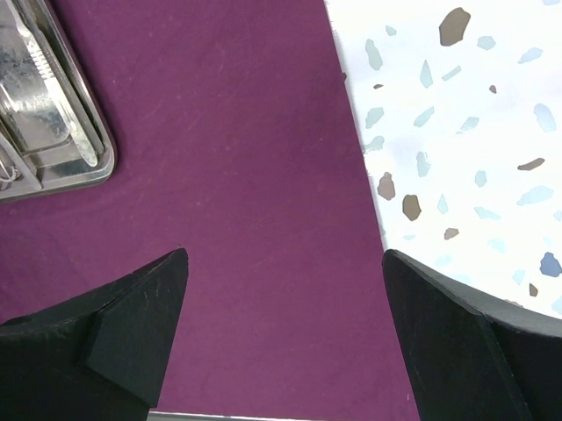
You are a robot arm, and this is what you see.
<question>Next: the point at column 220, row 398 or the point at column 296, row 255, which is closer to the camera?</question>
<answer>The point at column 296, row 255</answer>
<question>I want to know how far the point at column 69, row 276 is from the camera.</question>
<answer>37.3 cm</answer>
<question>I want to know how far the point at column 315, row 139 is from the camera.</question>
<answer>23.6 cm</answer>
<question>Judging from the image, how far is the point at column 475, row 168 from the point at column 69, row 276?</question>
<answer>40.1 cm</answer>
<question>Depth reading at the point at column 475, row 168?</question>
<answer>22.0 cm</answer>
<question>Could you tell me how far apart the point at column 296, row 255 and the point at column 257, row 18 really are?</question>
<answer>17.3 cm</answer>
